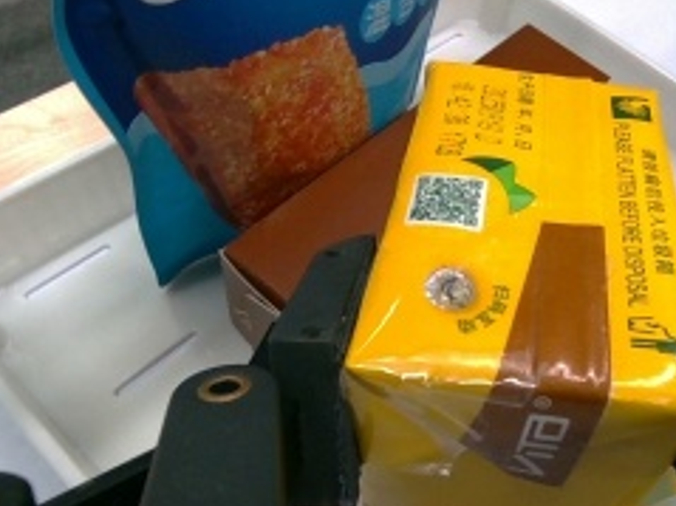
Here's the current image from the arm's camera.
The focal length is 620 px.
Query: Please compare point (516, 148) and point (649, 402) and say which is nearer to the camera. Tell me briefly.
Result: The closer one is point (649, 402).
Query: Please compare point (431, 504) and point (202, 289) and say which is nearer to the camera. Tell me briefly.
Result: The closer one is point (431, 504).
Query: Please compare point (60, 227) and point (414, 264) and say which is nearer to the camera. Tell me briefly.
Result: The closer one is point (414, 264).
Query: Give the depth of point (584, 24) relative to the camera. [centimeters] Tell me briefly.
Result: 32.1 cm from the camera.
Query: Distance of point (202, 289) relative to point (414, 264) (centimeters)? Tell me briefly.
Result: approx 19.0 cm
Query: I'd like to know the distance between point (60, 227) and point (649, 402). [centimeters] Tell me briefly.
Result: About 23.9 cm apart.
